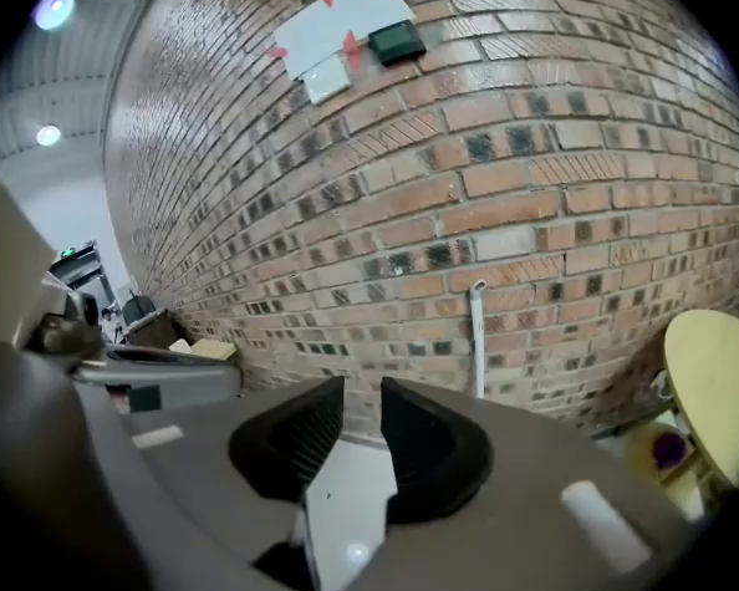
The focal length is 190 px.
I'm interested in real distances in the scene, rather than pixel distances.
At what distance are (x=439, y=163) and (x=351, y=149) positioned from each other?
0.562 feet

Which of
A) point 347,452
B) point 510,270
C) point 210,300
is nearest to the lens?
point 510,270

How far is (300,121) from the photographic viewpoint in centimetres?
30.0

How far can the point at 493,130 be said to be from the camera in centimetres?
21.6

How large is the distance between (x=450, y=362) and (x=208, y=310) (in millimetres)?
1173

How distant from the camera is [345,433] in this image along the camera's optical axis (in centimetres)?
92.6

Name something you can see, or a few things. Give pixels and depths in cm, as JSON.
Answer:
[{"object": "white pole", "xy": [479, 339], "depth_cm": 38.3}]

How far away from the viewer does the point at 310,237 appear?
432 mm

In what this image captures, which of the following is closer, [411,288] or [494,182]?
[494,182]

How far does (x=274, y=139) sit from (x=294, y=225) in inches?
8.65

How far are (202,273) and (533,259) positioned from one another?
1.18 metres

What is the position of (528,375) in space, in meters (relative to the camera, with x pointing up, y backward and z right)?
(-0.223, -0.406, 0.433)

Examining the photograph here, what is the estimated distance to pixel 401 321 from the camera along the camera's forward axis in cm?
46.0

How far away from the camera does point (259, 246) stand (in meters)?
0.50

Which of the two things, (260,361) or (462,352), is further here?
(260,361)

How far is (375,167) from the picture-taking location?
31.4cm

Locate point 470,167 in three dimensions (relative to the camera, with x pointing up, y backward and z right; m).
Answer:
(0.220, -0.261, 0.176)

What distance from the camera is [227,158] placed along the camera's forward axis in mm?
393
